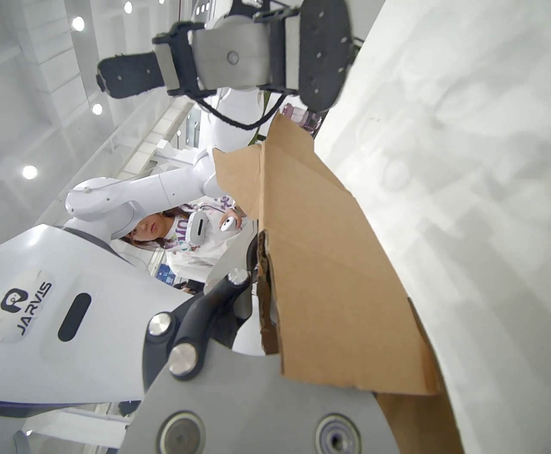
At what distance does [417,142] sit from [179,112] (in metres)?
6.386

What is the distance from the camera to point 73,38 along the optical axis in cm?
318.2

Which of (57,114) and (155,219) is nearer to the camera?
(155,219)

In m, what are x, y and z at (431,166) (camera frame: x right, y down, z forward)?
(0.178, -0.054, 0.224)

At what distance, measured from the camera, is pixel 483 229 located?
163 mm

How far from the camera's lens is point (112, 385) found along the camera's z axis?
0.951 feet

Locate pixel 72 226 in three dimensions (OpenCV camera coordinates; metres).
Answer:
(-0.393, 0.025, 0.377)

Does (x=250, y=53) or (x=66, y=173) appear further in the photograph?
(x=66, y=173)

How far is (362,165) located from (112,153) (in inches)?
226.12

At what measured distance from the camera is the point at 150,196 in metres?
0.456

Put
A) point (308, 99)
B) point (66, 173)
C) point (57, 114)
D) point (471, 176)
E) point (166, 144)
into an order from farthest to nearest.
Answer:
point (166, 144)
point (66, 173)
point (57, 114)
point (471, 176)
point (308, 99)

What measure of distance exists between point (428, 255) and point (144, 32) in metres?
6.528

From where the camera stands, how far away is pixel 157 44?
123 millimetres

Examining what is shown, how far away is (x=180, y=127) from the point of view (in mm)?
5482

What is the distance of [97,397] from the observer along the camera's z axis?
0.281m

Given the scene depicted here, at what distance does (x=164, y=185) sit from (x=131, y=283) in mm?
216

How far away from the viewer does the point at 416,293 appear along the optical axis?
8.37 inches

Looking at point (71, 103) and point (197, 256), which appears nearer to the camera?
point (197, 256)

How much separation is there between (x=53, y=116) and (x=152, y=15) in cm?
317.5

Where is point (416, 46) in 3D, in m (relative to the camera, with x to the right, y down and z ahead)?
(0.198, -0.233, 0.265)

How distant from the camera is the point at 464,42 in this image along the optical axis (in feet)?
0.647

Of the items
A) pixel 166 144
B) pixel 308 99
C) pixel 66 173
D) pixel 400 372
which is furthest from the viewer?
pixel 166 144

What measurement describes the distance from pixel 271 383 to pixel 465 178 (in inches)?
9.45
